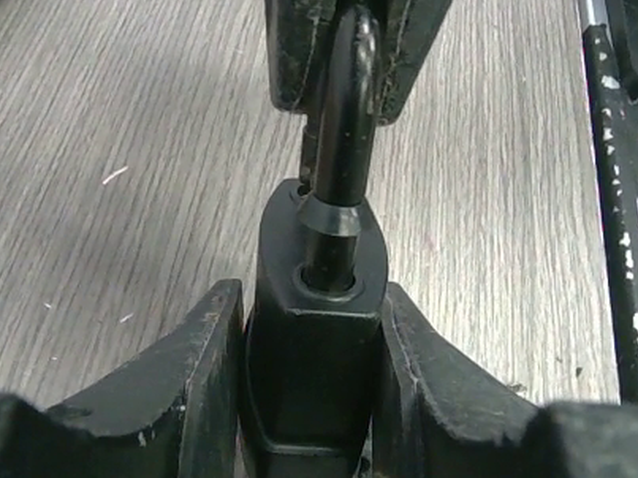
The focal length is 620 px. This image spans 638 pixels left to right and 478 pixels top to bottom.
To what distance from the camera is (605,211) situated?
243mm

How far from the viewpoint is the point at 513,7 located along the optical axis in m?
0.288

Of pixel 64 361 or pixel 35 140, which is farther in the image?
pixel 35 140

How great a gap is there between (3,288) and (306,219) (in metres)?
0.115

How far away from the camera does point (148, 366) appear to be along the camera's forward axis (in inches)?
3.60

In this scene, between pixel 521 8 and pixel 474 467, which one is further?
pixel 521 8

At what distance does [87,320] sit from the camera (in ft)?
0.570

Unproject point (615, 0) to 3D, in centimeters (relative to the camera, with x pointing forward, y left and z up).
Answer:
(30.0, -14.4, 11.6)

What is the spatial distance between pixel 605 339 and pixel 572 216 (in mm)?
49

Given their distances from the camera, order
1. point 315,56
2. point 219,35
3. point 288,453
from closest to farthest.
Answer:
point 315,56 → point 288,453 → point 219,35

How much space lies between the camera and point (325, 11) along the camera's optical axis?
0.287 ft

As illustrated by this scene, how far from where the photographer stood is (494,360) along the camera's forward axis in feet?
0.651

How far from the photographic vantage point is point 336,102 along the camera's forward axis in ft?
0.299

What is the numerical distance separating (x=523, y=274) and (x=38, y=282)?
0.513ft

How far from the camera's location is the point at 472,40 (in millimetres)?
270

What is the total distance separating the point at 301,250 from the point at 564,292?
14.2cm

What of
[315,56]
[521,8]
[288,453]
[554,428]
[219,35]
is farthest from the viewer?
[521,8]

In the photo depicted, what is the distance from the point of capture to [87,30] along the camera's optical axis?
22.2cm

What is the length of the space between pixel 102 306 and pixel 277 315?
93 millimetres

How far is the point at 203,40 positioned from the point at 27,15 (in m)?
0.063

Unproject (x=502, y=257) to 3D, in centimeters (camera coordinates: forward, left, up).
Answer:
(21.8, -6.4, -0.6)

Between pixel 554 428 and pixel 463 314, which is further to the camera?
pixel 463 314

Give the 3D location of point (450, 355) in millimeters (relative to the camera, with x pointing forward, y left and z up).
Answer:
(99, -21, -18)
